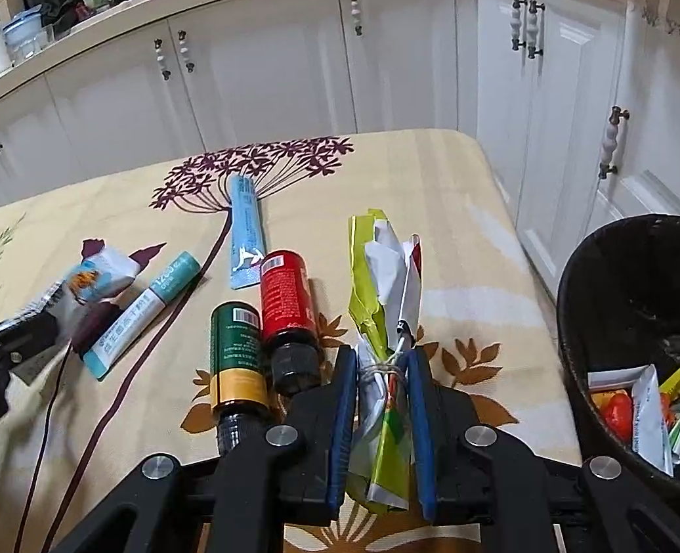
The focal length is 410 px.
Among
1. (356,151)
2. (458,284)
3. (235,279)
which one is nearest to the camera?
(458,284)

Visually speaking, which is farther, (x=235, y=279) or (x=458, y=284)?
(x=235, y=279)

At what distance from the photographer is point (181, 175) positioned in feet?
1.087

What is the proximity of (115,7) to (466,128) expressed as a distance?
4.664ft

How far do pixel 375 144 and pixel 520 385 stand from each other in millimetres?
223

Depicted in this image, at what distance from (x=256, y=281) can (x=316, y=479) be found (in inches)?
6.11

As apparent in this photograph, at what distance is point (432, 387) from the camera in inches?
3.85

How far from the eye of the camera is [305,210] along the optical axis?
0.258m

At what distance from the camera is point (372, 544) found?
117mm

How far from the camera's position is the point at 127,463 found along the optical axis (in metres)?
0.151

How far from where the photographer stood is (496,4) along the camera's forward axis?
2.359ft

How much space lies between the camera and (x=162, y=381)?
182 millimetres

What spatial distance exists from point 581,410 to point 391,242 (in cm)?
18.8

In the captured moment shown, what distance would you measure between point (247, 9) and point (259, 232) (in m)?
0.876

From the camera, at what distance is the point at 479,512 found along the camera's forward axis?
6.4 cm

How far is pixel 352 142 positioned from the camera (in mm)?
314

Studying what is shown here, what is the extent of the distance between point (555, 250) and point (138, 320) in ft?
2.597

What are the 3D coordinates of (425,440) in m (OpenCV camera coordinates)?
(0.018, 0.035, 0.080)

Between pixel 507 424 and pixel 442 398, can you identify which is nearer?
pixel 442 398

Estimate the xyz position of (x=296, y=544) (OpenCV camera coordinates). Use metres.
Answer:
(-0.018, 0.095, 0.121)

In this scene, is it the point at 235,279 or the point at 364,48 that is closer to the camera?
the point at 235,279

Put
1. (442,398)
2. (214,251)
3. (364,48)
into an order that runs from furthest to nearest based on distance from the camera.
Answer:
1. (364,48)
2. (214,251)
3. (442,398)

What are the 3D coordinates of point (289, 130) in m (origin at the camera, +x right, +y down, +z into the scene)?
(-0.148, -0.404, 1.074)
